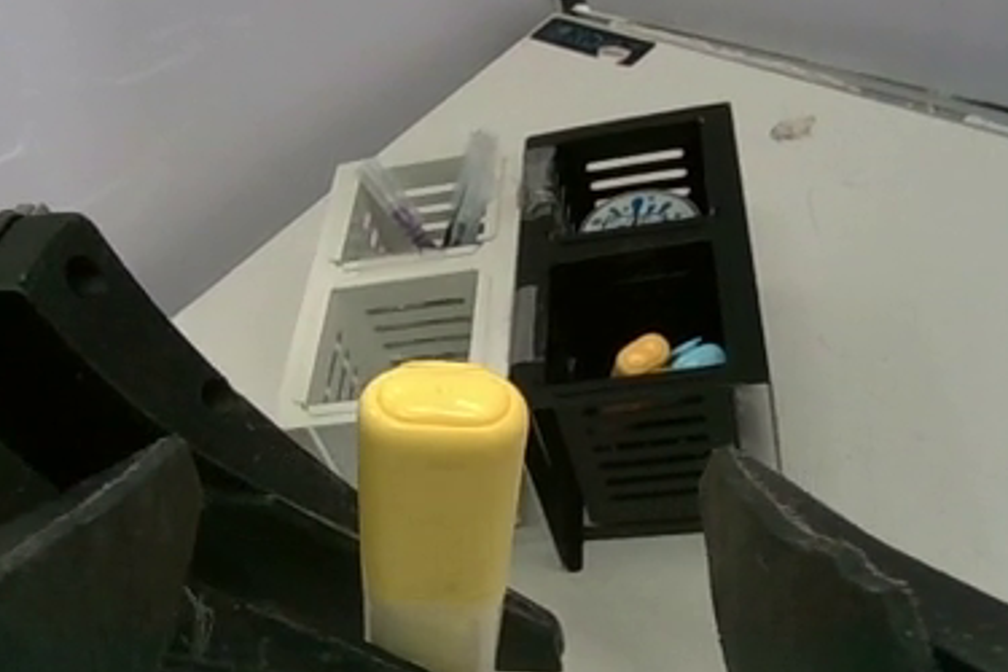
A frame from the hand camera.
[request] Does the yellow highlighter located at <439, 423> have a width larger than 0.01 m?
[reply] yes
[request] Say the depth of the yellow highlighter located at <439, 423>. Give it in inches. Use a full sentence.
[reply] The yellow highlighter located at <439, 423> has a depth from the camera of 6 in.
